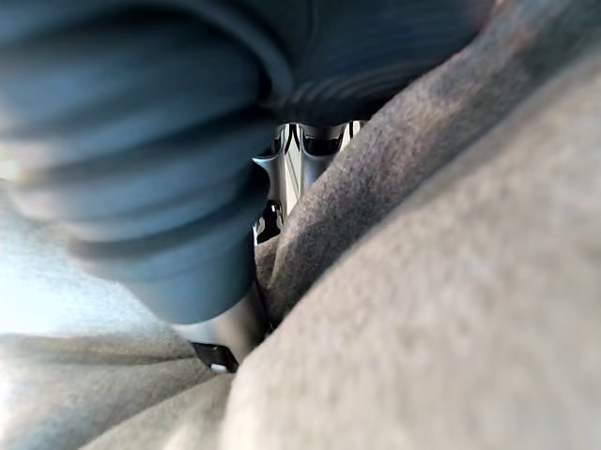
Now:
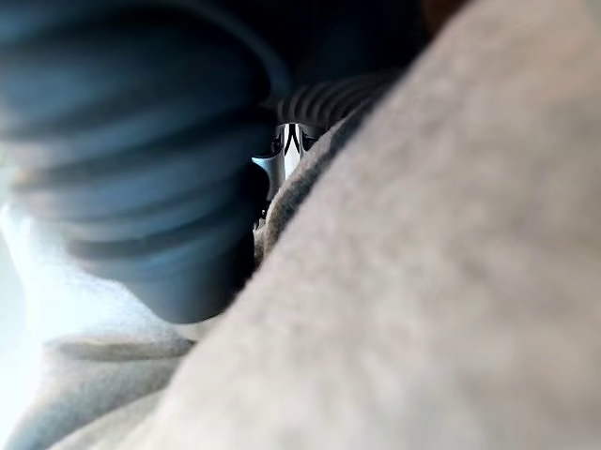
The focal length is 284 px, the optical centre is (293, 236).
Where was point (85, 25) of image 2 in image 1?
on the gripper
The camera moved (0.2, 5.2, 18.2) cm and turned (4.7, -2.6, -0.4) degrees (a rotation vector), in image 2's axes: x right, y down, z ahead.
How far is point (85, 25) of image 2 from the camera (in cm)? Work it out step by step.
Same point in image 1: it moves with the camera, so can't triangulate
Estimated depth ≈ 3.8 cm
